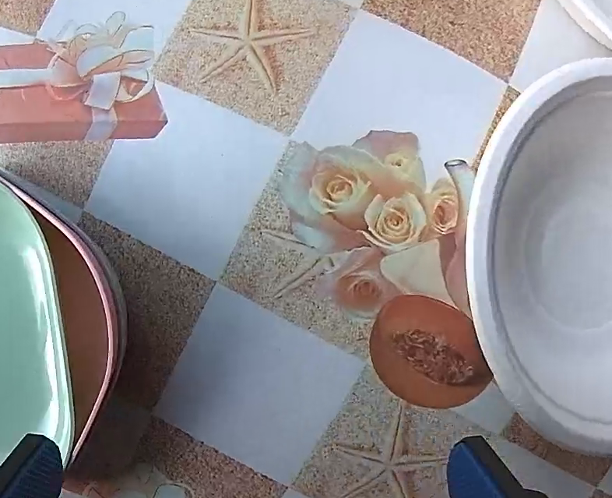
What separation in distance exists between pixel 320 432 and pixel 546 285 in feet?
0.351

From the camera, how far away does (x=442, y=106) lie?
0.175 metres

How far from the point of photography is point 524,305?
0.165m

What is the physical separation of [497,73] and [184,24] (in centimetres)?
12.8

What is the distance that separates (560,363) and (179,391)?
150mm

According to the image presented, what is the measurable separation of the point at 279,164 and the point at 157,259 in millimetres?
61

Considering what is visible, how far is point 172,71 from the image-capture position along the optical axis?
0.597 feet

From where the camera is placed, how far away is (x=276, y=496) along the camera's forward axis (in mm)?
182

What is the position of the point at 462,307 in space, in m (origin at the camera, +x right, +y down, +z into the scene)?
(0.060, 0.021, 0.176)

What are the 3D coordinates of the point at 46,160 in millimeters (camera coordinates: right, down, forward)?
(-112, -41, 187)

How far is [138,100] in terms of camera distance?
0.183m

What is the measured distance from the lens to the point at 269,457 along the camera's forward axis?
18.2cm

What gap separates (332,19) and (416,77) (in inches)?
1.59

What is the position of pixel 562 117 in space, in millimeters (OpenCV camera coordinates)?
(91, -48, 148)

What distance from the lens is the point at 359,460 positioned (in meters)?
0.180

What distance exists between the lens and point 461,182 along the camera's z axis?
175mm

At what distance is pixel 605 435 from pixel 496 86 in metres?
0.136

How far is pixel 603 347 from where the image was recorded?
0.162 metres
